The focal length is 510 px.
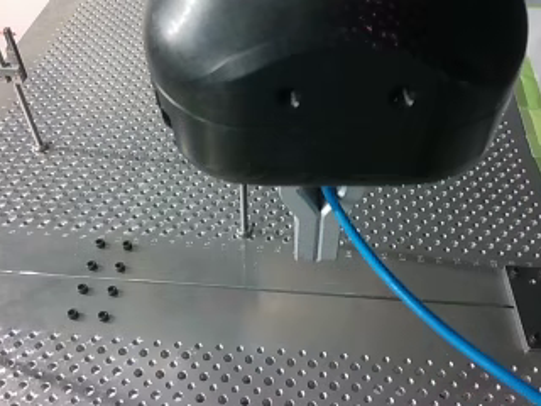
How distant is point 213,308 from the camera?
1.668 ft

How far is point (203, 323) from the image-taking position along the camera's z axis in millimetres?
498

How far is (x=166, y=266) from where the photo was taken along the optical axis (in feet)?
1.814

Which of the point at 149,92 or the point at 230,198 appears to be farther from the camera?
the point at 149,92

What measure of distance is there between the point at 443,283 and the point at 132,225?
0.353 metres

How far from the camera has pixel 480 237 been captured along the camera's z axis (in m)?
0.591

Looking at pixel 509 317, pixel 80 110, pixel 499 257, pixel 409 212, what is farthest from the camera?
pixel 80 110

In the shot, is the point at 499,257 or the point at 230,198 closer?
the point at 499,257

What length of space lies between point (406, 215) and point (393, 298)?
4.87 inches

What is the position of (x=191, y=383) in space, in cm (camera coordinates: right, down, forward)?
(-7.1, 16.3, 46.2)

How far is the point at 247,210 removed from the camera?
582mm

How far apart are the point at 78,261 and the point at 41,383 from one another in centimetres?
13.8

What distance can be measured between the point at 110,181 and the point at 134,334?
224 millimetres

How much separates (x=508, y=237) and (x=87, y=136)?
21.65 inches

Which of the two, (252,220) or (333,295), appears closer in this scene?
(333,295)

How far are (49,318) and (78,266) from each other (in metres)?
0.065

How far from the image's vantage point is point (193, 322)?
1.639 ft

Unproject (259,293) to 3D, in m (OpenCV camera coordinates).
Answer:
(-0.011, 0.093, 0.526)

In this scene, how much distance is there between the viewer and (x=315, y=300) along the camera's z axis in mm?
519

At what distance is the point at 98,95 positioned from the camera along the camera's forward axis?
0.765 meters

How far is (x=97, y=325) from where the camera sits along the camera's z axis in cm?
50.1

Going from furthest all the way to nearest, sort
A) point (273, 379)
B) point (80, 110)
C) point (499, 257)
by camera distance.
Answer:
1. point (80, 110)
2. point (499, 257)
3. point (273, 379)

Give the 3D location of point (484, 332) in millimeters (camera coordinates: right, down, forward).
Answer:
(212, 128, 505)
